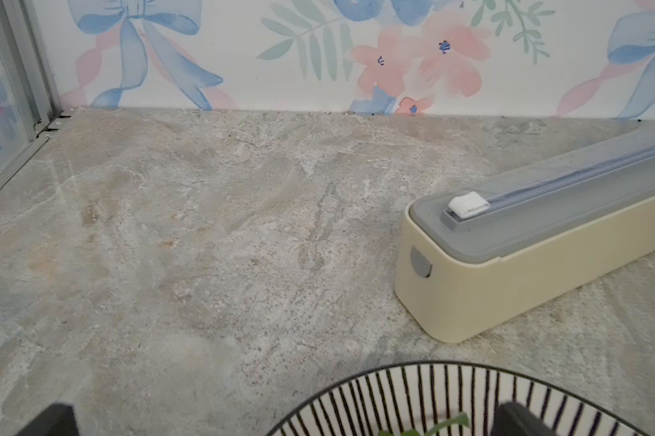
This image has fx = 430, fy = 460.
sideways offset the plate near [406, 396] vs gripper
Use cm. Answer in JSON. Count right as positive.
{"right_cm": 5.0}

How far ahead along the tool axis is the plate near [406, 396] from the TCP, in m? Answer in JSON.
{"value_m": 0.061}

